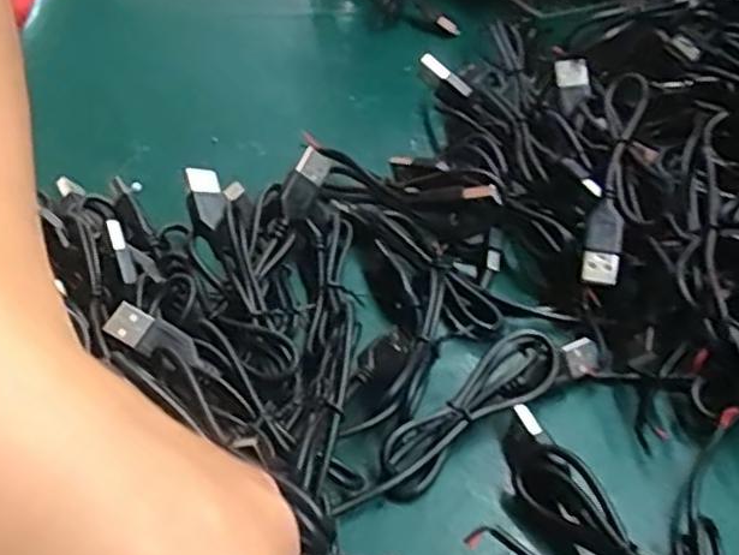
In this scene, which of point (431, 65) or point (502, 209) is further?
point (431, 65)

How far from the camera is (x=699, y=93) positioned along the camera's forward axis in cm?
33.2

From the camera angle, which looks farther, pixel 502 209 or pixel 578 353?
pixel 502 209

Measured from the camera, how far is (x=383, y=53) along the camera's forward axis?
18.75 inches

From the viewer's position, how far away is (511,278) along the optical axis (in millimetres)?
337

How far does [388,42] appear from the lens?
0.484 meters

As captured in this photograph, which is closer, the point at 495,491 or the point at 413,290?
the point at 495,491

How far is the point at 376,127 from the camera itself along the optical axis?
41.0cm

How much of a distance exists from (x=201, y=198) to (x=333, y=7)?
26.8cm

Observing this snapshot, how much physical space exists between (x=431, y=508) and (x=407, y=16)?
0.347m

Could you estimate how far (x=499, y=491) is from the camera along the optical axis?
0.258 meters

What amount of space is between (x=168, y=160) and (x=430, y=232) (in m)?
0.133

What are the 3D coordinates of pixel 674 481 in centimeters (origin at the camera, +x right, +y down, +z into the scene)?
(10.4, 6.9, 26.5)

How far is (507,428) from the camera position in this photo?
0.891 feet

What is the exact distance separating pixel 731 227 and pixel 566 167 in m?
0.073

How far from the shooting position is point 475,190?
1.068 ft

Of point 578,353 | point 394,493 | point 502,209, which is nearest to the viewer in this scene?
point 394,493

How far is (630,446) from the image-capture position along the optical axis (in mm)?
276

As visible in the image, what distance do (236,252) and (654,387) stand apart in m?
0.164

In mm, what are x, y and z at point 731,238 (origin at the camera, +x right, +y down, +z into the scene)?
(130, -14, 286)

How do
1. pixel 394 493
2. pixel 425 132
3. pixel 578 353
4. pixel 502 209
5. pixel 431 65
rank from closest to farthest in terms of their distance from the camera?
pixel 394 493
pixel 578 353
pixel 502 209
pixel 431 65
pixel 425 132

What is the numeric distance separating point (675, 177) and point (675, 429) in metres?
0.099

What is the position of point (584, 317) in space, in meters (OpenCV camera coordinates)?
(0.085, 0.016, 0.311)
